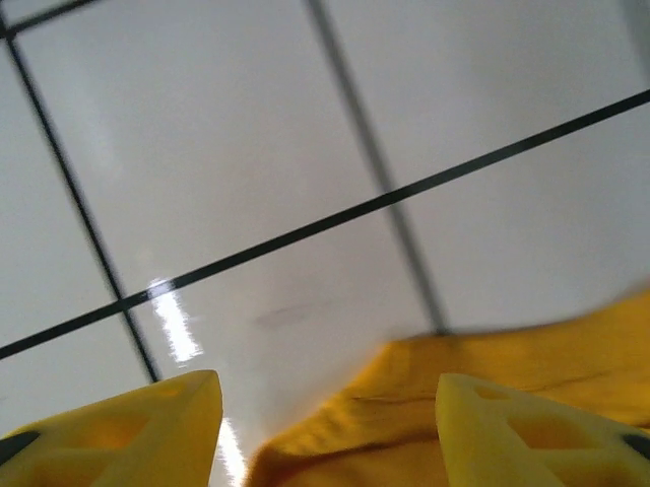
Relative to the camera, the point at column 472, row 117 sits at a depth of 13.7 cm.
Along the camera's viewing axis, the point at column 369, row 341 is 14.1 cm out.
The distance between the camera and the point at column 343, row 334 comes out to 14.1 cm.
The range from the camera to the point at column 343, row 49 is 13.6 cm.
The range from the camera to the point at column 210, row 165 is 13.8 cm.
